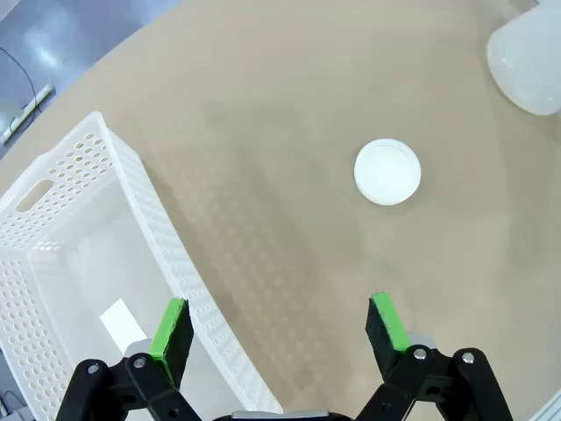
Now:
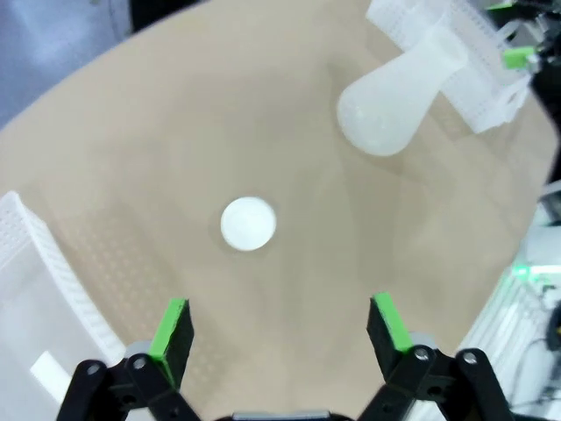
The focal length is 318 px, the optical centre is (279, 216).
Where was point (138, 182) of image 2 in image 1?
[255, 113]
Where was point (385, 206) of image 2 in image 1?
[537, 175]
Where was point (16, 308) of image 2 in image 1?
[93, 248]
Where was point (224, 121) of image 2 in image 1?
[361, 52]
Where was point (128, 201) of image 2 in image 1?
[241, 133]
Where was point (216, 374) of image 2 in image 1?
[321, 353]
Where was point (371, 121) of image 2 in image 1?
[527, 71]
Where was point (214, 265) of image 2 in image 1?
[340, 218]
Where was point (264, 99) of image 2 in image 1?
[405, 33]
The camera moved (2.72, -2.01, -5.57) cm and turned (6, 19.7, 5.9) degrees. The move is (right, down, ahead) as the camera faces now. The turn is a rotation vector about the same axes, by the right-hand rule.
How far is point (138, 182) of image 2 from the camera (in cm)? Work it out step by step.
Same point in image 1: (255, 113)
Lens distortion: too large to triangulate
Estimated depth ≈ 30.6 cm
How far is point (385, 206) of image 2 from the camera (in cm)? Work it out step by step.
Same point in image 1: (537, 175)
Lens distortion: too large to triangulate
Estimated depth ≈ 36.7 cm
